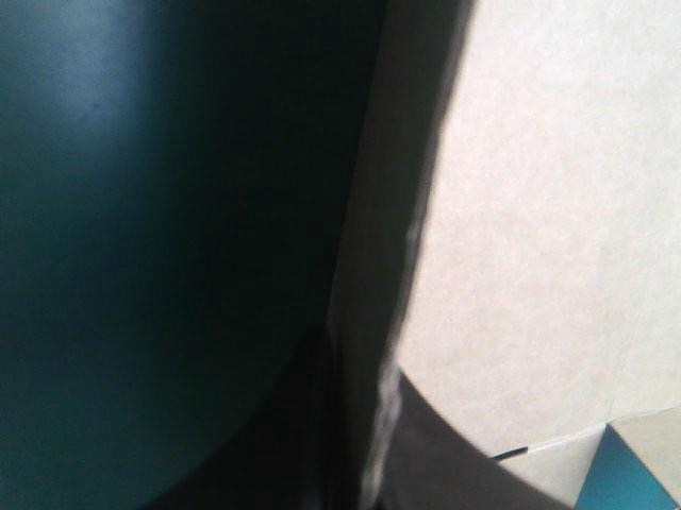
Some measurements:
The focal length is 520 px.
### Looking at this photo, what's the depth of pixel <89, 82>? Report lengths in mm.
101 mm.

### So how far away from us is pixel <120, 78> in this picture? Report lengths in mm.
103 mm.

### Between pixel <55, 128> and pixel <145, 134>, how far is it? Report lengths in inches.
0.6 in.

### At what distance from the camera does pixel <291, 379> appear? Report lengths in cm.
9.2 cm.

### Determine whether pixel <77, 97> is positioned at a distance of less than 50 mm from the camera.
No.

